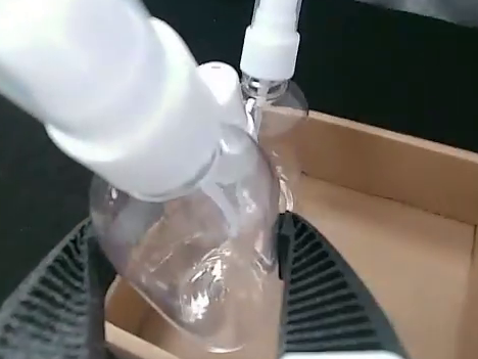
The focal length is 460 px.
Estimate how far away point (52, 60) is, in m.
0.056
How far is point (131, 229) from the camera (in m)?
0.103
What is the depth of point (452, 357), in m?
0.223
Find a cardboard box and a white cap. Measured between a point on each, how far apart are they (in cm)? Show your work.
Cardboard box: at (423, 215), depth ≈ 26.7 cm
White cap: at (271, 41), depth ≈ 19.3 cm
Gap across the image ≈ 12.7 cm
Depth gap = 26.7 − 19.3 = 7.4 cm
Straight-line distance = √(gap across the image² + depth gap²) = √(12.7² + 7.4²) = 14.7 cm
